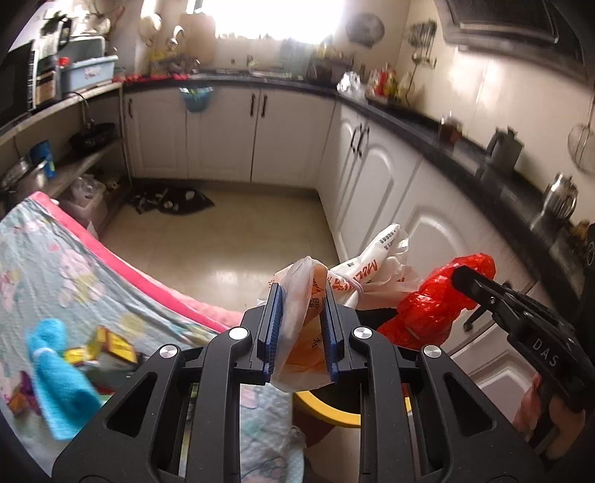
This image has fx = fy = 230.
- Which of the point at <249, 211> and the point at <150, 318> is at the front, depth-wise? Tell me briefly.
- the point at <150, 318>
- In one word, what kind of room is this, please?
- Kitchen
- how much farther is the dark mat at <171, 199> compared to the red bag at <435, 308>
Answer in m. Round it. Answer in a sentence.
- The dark mat at <171, 199> is 1.11 metres farther back.
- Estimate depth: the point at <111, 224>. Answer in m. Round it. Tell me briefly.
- Approximately 1.01 metres.
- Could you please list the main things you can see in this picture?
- Plastic bags, grippers, cabinets, a countertop, a patterned cloth, shelves, metal pots
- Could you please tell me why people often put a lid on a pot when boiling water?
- A lid keeps the heat in, so the water boils faster and uses less energy.
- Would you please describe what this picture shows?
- Black grippers are in front of tied plastic bags, one of them red, in a room with white cabinets, a dark countertop and a patterned cloth on the left.
